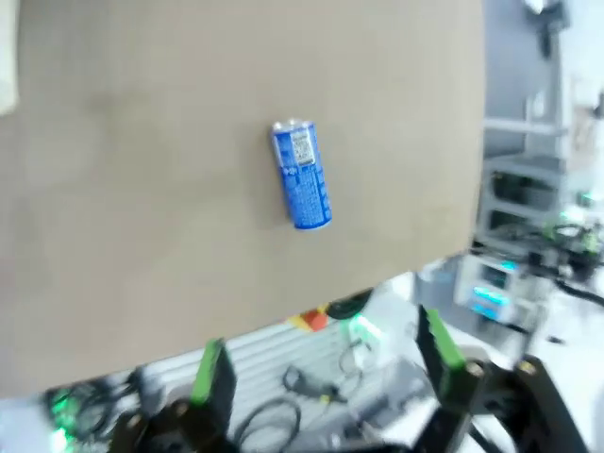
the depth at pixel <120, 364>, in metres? 0.338 m
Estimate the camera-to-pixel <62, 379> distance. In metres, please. 0.296 m
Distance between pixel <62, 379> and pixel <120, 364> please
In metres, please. 0.074 m
